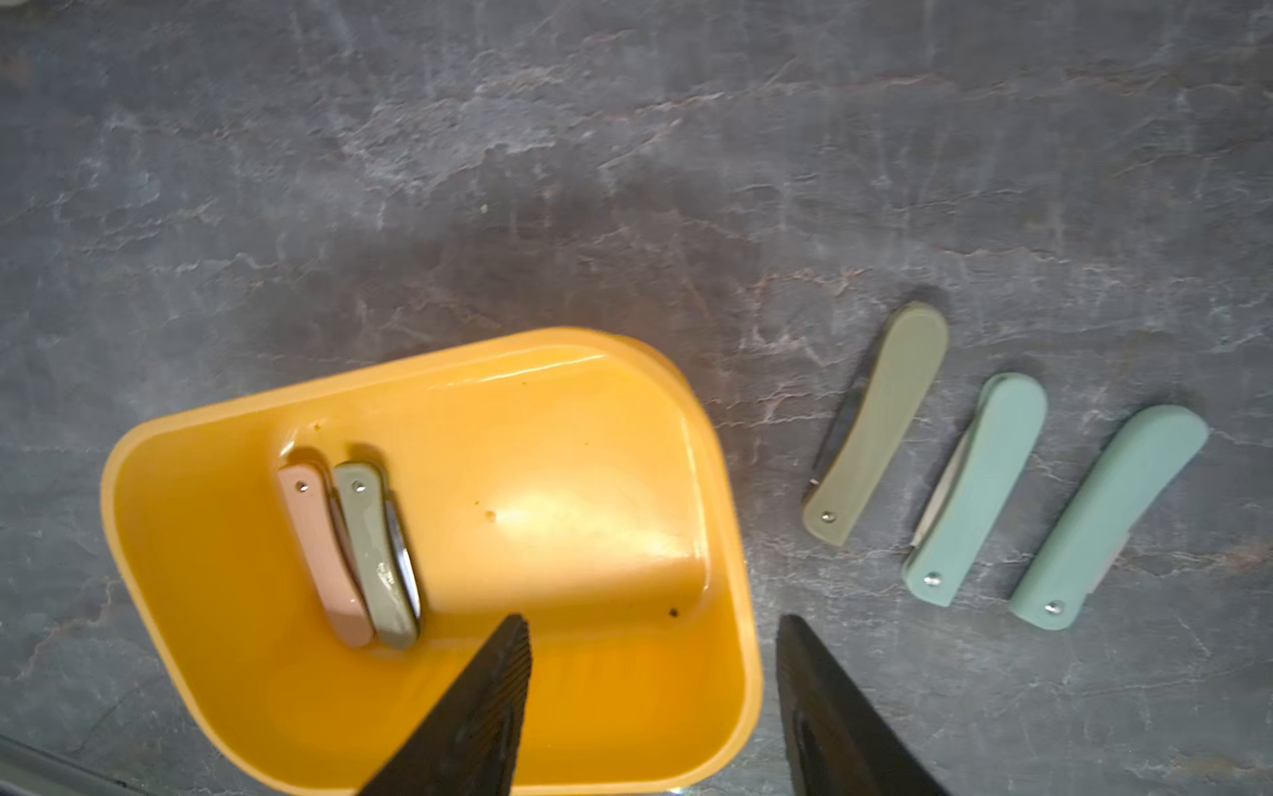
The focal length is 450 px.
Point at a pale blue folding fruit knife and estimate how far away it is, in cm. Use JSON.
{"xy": [992, 452], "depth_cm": 17.6}
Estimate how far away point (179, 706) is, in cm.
29.9
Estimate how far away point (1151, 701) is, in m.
0.199
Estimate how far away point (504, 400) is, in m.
0.210
